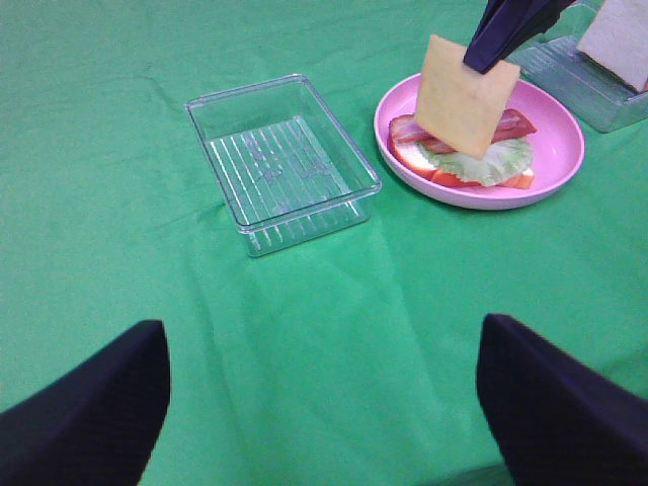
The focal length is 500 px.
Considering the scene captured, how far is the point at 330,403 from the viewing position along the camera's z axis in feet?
1.181

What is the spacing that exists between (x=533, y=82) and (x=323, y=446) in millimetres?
503

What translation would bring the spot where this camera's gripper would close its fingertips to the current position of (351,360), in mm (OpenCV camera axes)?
(23, 75, 261)

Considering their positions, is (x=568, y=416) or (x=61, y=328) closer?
(x=568, y=416)

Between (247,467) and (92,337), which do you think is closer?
(247,467)

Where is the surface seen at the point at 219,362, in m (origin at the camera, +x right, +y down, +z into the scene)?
(-0.078, 0.107, 0.379)

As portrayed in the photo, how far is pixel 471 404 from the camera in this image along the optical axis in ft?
1.184

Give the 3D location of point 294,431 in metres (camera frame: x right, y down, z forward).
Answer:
(-0.020, 0.146, 0.347)

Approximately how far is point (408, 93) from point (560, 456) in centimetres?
52.3

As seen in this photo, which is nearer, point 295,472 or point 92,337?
point 295,472

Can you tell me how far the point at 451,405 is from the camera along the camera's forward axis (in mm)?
360

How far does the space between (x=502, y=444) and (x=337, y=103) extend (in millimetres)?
519

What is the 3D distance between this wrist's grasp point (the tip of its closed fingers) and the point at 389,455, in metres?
0.255

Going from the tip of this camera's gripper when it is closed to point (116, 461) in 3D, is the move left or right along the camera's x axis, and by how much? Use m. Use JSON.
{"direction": "left", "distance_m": 0.038}

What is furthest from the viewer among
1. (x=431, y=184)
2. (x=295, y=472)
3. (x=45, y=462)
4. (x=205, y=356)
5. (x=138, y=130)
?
(x=138, y=130)

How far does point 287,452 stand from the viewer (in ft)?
1.112

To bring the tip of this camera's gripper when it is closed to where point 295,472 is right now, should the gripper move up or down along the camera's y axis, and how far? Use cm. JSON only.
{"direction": "down", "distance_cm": 13.3}

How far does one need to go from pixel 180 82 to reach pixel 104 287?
29.9 cm

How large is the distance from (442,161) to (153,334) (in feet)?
1.369

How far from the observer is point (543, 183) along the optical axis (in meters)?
0.496

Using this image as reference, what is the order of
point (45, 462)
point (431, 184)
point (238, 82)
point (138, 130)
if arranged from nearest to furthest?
point (45, 462) → point (431, 184) → point (138, 130) → point (238, 82)

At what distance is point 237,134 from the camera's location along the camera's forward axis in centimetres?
55.5

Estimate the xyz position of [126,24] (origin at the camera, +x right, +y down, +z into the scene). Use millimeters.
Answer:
(-276, -276, 710)

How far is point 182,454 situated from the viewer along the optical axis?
33.8 cm

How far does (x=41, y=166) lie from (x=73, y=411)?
51.4cm

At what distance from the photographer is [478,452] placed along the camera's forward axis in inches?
13.39

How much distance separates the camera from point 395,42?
2.242 ft
